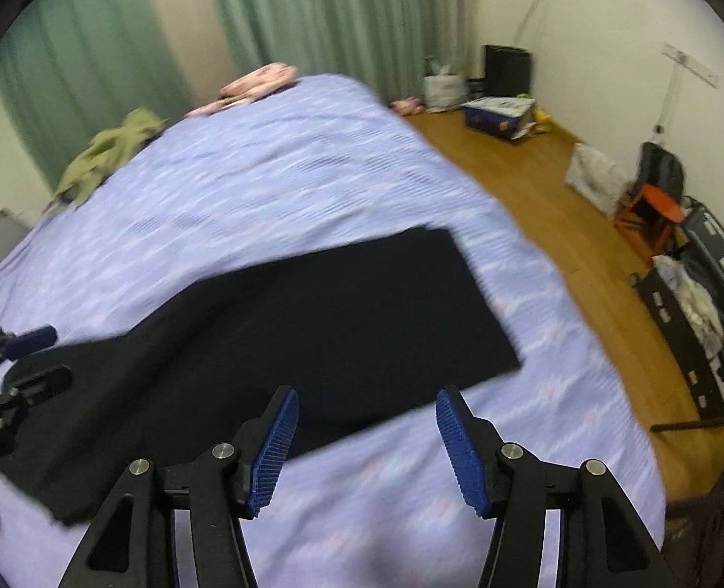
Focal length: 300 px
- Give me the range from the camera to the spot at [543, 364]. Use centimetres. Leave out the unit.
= 24.6
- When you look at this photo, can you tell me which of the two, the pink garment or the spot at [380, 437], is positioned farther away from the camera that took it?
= pink garment
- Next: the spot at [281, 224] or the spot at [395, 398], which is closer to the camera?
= spot at [395, 398]
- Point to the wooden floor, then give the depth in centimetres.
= [550, 202], 111.2 cm
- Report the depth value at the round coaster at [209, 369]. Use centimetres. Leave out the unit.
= no round coaster in view
